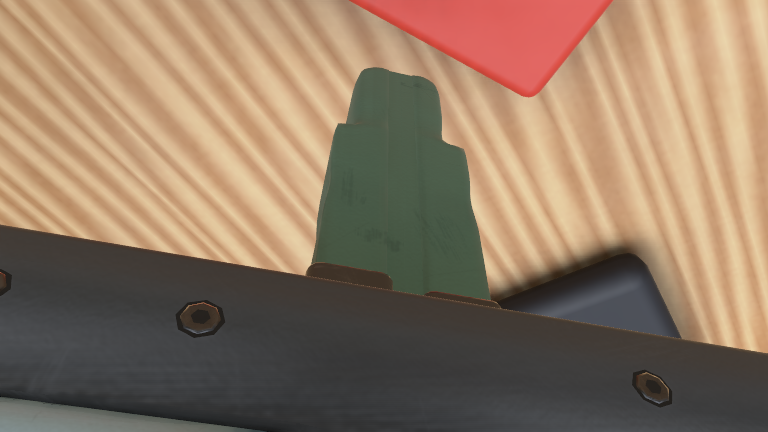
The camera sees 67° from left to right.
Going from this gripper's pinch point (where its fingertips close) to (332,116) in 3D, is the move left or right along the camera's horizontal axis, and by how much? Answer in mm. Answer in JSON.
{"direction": "left", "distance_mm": 23}

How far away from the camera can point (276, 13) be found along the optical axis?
21.3 cm

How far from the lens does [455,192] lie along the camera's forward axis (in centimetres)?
10.9

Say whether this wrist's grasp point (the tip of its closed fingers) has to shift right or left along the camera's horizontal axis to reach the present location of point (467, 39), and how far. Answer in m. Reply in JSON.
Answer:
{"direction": "right", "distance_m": 0.024}

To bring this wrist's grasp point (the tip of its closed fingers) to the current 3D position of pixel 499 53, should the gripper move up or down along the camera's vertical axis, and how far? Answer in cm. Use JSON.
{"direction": "up", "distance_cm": 2.3}

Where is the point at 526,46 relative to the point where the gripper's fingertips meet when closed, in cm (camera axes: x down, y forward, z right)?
(-2.5, 3.4, 4.3)

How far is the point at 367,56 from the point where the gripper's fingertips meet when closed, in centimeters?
8.1

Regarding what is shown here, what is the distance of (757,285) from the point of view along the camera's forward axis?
0.982ft

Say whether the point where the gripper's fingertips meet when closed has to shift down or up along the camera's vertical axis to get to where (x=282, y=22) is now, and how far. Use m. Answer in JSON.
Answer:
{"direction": "up", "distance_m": 0.043}

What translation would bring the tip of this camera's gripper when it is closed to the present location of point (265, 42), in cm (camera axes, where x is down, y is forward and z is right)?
(-3.7, 7.0, -4.6)

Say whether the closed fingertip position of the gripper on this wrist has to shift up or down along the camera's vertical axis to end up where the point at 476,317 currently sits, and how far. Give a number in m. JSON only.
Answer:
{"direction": "down", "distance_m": 0.040}

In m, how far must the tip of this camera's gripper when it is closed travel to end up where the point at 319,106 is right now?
0.093

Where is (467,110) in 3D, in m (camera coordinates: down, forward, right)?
(-0.043, 0.238, 0.034)

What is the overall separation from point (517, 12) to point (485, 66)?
1.9 cm

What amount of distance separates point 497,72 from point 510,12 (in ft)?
0.065

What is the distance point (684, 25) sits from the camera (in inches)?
8.43

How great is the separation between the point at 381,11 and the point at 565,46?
2.31 inches

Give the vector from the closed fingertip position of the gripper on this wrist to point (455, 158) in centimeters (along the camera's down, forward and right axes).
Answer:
(1.6, -3.2, 1.3)

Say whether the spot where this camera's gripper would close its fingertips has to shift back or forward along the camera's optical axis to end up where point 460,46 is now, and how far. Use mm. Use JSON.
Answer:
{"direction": "forward", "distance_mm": 34}

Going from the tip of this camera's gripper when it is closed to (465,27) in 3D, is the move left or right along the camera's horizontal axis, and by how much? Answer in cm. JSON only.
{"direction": "right", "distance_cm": 2.3}
